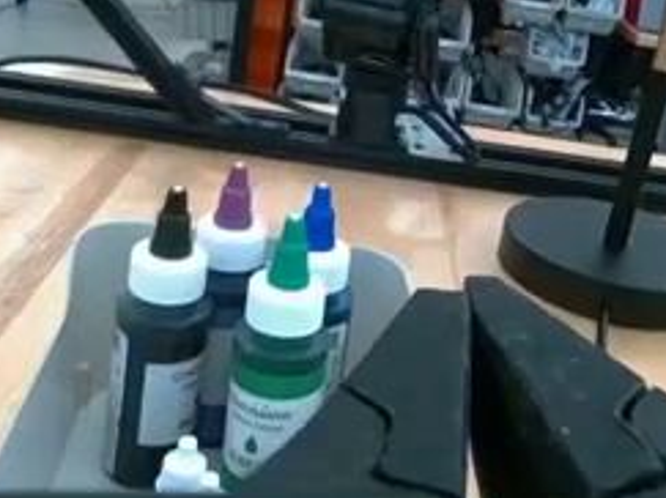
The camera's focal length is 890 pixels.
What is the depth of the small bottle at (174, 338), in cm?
31.3
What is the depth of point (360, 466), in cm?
6.2
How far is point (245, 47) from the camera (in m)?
2.704
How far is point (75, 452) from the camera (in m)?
0.354
